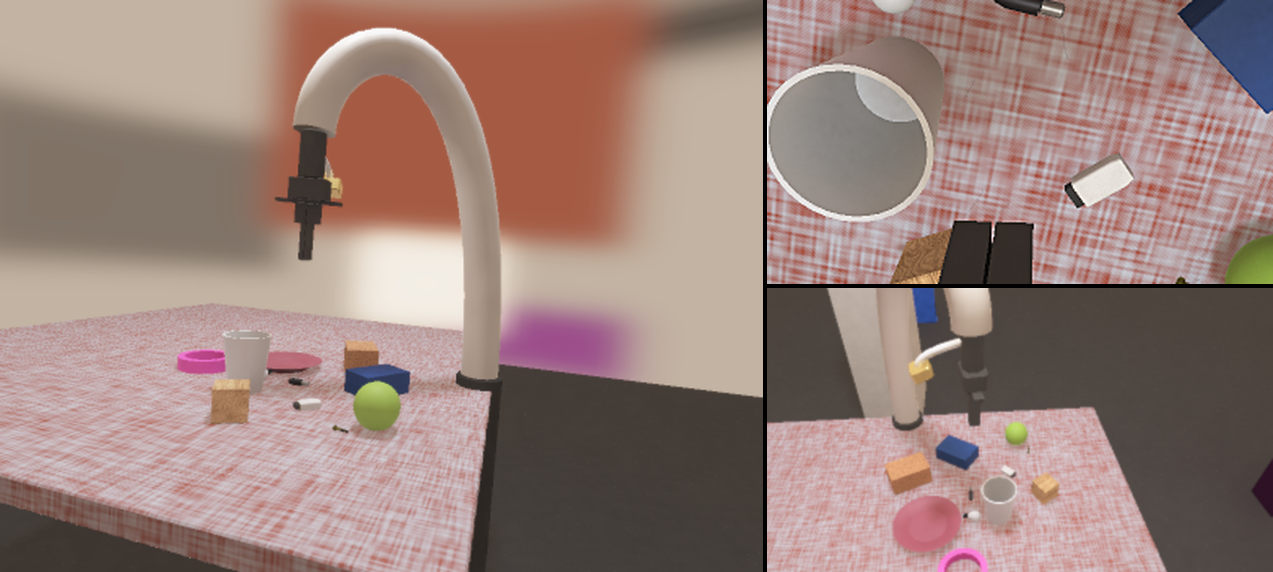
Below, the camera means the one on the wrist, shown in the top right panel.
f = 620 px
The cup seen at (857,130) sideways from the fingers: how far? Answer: 96 mm to the left.
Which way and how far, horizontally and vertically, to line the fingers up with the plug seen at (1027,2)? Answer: 2 mm to the right / 13 mm up.
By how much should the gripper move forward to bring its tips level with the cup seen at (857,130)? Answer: 197 mm.
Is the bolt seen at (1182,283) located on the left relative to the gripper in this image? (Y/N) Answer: N.
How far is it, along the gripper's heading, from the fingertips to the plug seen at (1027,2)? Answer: 212 mm.
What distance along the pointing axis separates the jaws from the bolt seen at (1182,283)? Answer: 210 mm.
